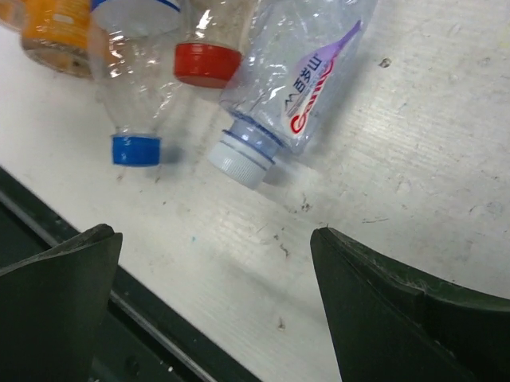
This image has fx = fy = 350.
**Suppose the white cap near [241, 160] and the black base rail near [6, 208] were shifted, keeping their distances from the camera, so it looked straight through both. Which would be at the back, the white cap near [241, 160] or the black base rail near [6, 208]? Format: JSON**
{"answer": "the black base rail"}

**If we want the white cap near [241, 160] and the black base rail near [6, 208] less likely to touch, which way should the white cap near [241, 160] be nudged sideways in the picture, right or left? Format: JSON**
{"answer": "right"}

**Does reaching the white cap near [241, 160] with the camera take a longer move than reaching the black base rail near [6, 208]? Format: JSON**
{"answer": "no"}

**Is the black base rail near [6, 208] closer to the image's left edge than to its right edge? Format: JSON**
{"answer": "yes"}

